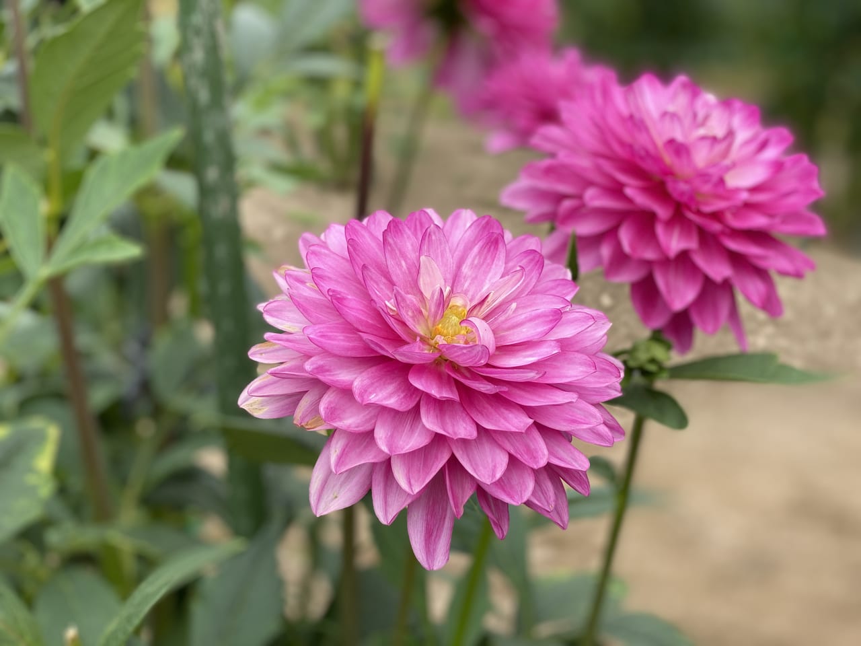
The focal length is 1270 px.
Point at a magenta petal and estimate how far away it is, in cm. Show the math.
Position in the image: (431, 525)
Edge pixels: (429, 568), (437, 474)
Span in pixels = sqrt((437 - 429)**2 + (568 - 474)**2) = 94 px
Physical span ~ 2.6 cm
Distance from the camera = focal length * physical span / span in pixels = 1270 * 2.6 / 94 = 35.1 cm
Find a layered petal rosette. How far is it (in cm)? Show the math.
Position in the image: (436, 373)
Edge pixels: (276, 298), (611, 443)
Span in pixels = sqrt((611 - 276)**2 + (443 - 298)**2) = 365 px
Physical span ~ 10.2 cm
Distance from the camera = focal length * physical span / span in pixels = 1270 * 10.2 / 365 = 35.5 cm
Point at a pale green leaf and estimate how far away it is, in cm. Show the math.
Position in the image: (110, 190)
Edge pixels: (48, 263), (172, 130)
Span in pixels = sqrt((172 - 48)**2 + (263 - 130)**2) = 182 px
Physical span ~ 7.1 cm
Distance from the camera = focal length * physical span / span in pixels = 1270 * 7.1 / 182 = 49.5 cm
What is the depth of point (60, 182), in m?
0.56
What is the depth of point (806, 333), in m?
0.51
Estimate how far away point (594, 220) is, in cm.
42.1
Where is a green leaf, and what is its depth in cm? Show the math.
Position in the image: (743, 369)
Edge pixels: (670, 368), (827, 377)
Span in pixels = sqrt((827 - 670)**2 + (377 - 368)**2) = 157 px
Physical span ~ 5.1 cm
Distance from the camera = focal length * physical span / span in pixels = 1270 * 5.1 / 157 = 41.3 cm
